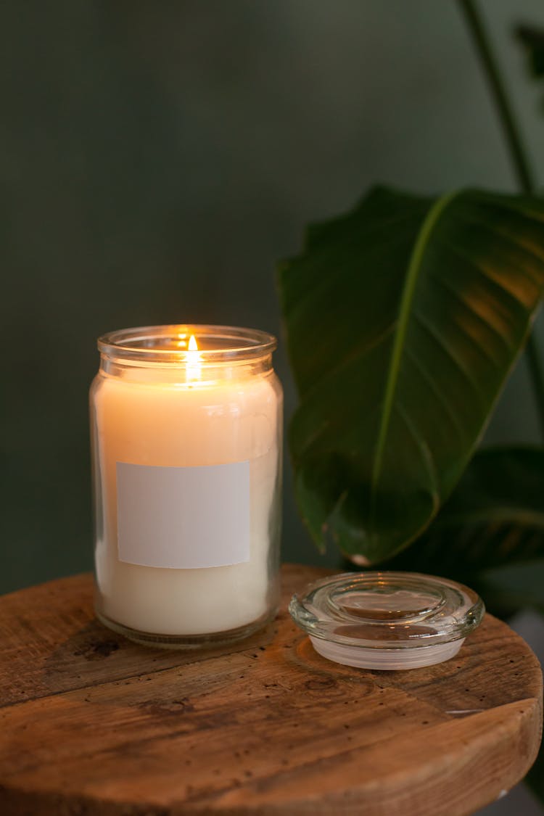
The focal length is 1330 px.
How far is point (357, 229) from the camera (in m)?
0.76
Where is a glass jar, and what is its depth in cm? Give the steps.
Location: (186, 484)
Edges: (186, 327), (186, 643)
Span in pixels = 643 - 327 = 316 px
Real span ≈ 14.4 cm
Distance from the camera = focal length × real span / span in pixels = 1330 × 14.4 / 316 = 60.6 cm
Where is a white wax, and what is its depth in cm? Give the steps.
Location: (187, 443)
Edges: (179, 634), (204, 370)
Span in pixels = √((204 - 179)² + (634 - 370)²) = 265 px
Real span ≈ 12.1 cm
Distance from the camera = focal length × real span / span in pixels = 1330 × 12.1 / 265 = 60.7 cm
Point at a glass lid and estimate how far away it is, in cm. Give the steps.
Location: (386, 618)
Edges: (292, 616), (479, 619)
Span in pixels = √((479 - 292)² + (619 - 616)²) = 187 px
Real span ≈ 8.6 cm
Distance from the camera = focal length × real span / span in pixels = 1330 × 8.6 / 187 = 61.2 cm
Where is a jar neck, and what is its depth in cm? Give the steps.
Location: (186, 353)
Edges: (101, 355), (270, 353)
Span in pixels = √((270 - 101)² + (355 - 353)²) = 169 px
Real span ≈ 7.9 cm
Distance from the camera = focal length × real span / span in pixels = 1330 × 7.9 / 169 = 62.2 cm
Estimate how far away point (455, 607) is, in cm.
61.8
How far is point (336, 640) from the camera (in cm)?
58.8
